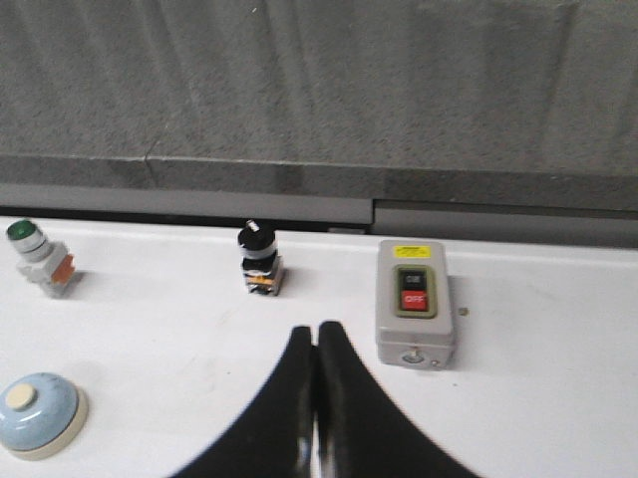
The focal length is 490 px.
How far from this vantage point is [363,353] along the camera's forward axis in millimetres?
411

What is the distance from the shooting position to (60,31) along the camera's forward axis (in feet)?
2.46

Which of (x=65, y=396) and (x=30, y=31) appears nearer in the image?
(x=65, y=396)

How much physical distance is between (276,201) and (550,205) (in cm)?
26.0

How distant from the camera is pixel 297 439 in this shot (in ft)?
0.22

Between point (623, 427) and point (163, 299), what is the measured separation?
0.39m

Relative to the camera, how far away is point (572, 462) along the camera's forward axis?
338mm

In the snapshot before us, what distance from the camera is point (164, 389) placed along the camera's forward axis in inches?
15.69

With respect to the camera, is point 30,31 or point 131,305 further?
point 30,31

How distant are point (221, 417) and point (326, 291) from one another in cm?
14.5

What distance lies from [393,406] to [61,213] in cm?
58.5

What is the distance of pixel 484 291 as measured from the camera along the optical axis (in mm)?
450

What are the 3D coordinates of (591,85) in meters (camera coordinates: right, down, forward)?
(0.296, -0.153, 0.532)

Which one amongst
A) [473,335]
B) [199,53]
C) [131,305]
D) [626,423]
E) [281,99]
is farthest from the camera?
[199,53]

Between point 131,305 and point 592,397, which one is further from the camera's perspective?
point 131,305

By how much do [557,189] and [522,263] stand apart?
79mm

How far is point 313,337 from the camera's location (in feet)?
1.21

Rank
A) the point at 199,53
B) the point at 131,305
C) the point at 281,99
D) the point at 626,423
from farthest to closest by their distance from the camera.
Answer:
the point at 199,53
the point at 281,99
the point at 131,305
the point at 626,423

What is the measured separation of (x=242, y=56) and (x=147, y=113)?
0.17 metres

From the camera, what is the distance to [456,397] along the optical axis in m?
0.38

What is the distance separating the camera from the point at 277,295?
0.46m

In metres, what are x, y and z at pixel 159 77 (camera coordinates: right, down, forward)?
(-0.193, -0.185, 0.609)

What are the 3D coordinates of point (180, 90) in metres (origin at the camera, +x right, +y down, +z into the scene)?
(-0.158, -0.161, 0.579)
